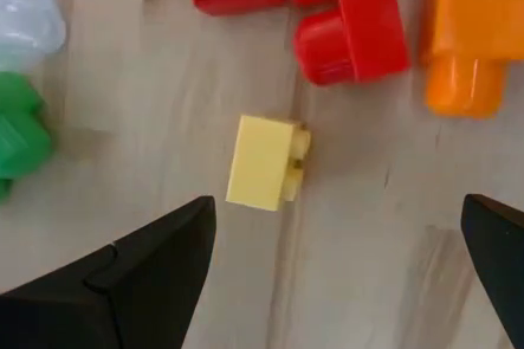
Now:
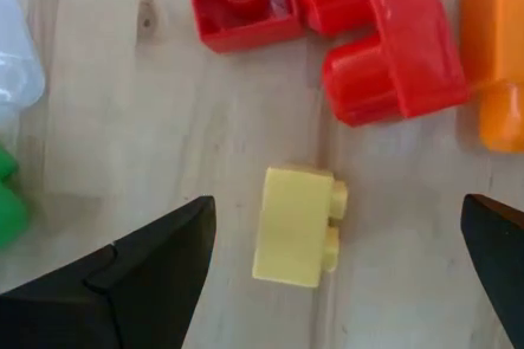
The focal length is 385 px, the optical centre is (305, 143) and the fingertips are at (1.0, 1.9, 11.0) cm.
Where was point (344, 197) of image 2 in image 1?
[304, 142]
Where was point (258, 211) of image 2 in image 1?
[234, 149]
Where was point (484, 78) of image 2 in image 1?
[429, 51]
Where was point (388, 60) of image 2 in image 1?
[346, 32]
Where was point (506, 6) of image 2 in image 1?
out of view
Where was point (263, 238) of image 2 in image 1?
[235, 171]
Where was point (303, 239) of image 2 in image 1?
[266, 173]
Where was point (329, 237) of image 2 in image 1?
[291, 174]
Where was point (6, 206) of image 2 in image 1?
[35, 136]
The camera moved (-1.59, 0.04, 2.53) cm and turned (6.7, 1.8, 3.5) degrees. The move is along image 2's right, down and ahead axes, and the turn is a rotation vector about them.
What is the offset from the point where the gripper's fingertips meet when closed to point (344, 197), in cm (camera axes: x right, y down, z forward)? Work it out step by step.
Match in image 1: (304, 142)
Lens distortion: small
With the camera's turn undone = (304, 142) rotated by (-6.7, -1.8, -3.5) degrees = (293, 188)
Parallax in x = 293 - 344 = -51 px
Pixels from centre = 293 - 305 = -12 px
Depth = (focal length * move right - pixels from centre * move ahead) / parallax = (385 * (-1.59) - (-12) * 2.53) / (-51) = (-612.15 - (-30.36)) / (-51) = -581.79 / (-51) = 11.4 cm
Right of the camera = (x - centre x) * depth / focal length = (344 - 305) * 11.4 / 385 = 1.2 cm
Down from the camera = (y - centre y) * depth / focal length = (197 - 143) * 11.4 / 385 = 1.6 cm
From the fingertips = (right, down, depth) - fingertips = (1.2, 1.6, 11.4) - (1.0, 1.9, 11.0) = (0.2, -0.3, 0.4) cm
Would the fingertips close on that exact spot? maybe
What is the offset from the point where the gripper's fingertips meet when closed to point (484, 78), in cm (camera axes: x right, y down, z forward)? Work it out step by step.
Match in image 1: (429, 51)
Lens distortion: small
With the camera's turn undone = (429, 51) rotated by (-6.7, -1.8, -3.5) degrees = (409, 91)
Parallax in x = 409 - 484 = -75 px
Pixels from centre = 409 - 305 = 104 px
Depth = (focal length * move right - pixels from centre * move ahead) / parallax = (385 * (-1.59) - 104 * 2.53) / (-75) = (-612.15 - 263.12) / (-75) = -875.27 / (-75) = 11.7 cm
Right of the camera = (x - centre x) * depth / focal length = (484 - 305) * 11.7 / 385 = 5.4 cm
Down from the camera = (y - centre y) * depth / focal length = (78 - 143) * 11.7 / 385 = -2.0 cm
From the fingertips = (right, down, depth) - fingertips = (5.4, -2.0, 11.7) - (1.0, 1.9, 11.0) = (4.4, -3.9, 0.7) cm
Would the fingertips close on that exact spot? no
